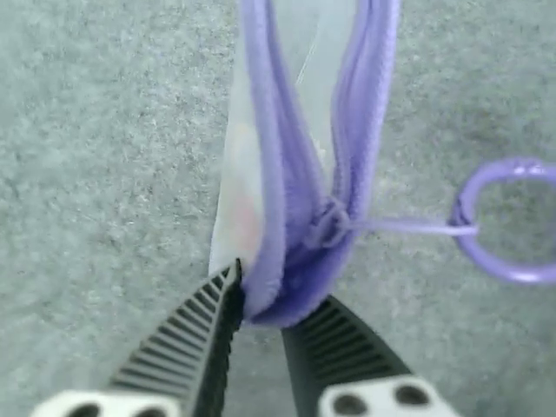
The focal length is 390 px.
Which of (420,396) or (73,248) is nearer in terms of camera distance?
(420,396)

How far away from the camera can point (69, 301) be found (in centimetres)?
26.2

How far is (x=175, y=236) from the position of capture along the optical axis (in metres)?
0.28

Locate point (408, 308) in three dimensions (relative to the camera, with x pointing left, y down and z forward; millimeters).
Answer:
(-101, 77, 303)

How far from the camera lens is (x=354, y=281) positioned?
0.30m

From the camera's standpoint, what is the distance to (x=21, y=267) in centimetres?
26.1

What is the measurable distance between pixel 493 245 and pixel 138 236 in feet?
0.93

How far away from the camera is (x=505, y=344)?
0.31 m

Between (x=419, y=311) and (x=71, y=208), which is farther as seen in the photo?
(x=419, y=311)

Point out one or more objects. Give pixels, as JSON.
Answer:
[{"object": "open purple-zipped translucent pouch", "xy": [261, 173]}]

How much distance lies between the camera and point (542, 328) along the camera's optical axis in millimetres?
319

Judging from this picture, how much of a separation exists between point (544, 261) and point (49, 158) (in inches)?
15.76

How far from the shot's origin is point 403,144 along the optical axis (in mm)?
335

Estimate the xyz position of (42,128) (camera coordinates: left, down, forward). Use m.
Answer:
(0.169, -0.058, 0.283)

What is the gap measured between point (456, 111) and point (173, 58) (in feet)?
0.82

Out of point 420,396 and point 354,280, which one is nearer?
point 420,396

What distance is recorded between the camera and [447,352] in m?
0.30

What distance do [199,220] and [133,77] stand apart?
0.403 feet
